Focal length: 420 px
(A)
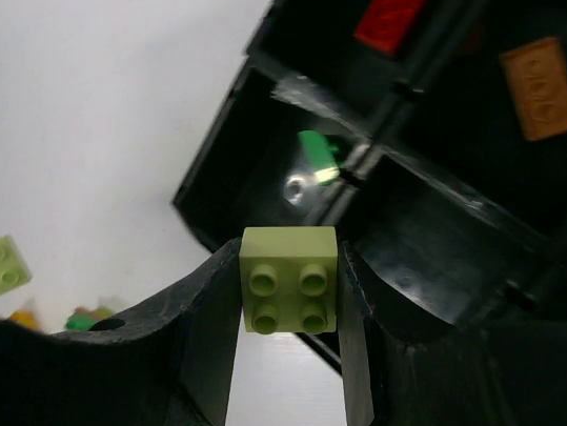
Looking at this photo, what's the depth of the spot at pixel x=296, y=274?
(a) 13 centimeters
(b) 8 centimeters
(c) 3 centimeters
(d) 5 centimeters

a

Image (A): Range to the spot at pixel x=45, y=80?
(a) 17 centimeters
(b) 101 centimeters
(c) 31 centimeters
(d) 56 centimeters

d

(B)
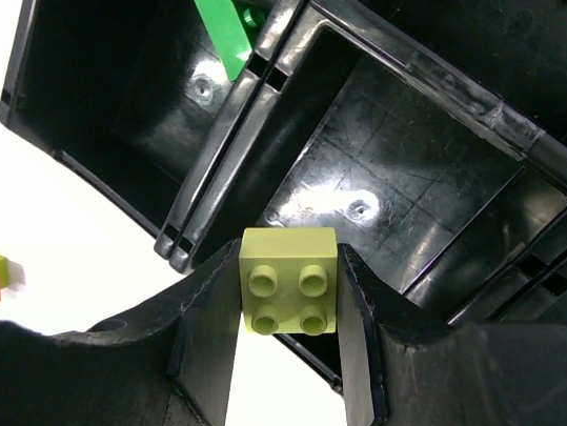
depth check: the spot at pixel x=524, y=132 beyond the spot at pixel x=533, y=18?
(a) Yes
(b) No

b

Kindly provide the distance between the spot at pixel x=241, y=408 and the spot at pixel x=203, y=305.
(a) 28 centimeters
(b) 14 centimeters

a

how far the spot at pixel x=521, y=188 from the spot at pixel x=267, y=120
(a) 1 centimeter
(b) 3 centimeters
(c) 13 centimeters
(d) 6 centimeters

c

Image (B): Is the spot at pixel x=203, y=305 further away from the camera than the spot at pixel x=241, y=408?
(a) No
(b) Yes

a

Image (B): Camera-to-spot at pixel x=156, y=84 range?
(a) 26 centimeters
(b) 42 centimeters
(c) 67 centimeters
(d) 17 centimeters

a

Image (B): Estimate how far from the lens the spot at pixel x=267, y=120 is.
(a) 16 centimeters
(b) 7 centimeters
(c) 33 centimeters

a

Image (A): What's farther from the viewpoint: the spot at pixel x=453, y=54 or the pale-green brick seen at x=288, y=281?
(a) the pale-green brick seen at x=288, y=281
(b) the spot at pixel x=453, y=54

b

